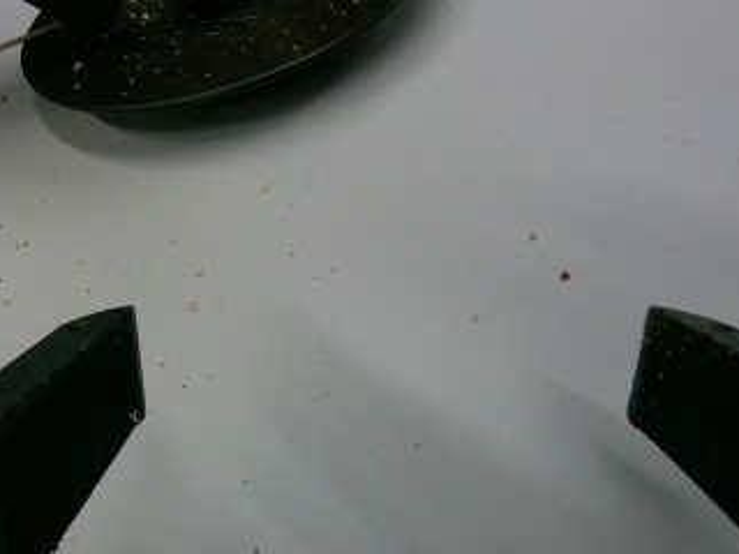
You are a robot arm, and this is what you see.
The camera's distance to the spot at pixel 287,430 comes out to 12.3 centimeters.
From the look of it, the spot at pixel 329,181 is 17.3 centimeters from the camera.
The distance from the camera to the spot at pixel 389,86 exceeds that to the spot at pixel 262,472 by 8.1 centimeters.
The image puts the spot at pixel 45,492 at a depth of 6.0 centimeters.
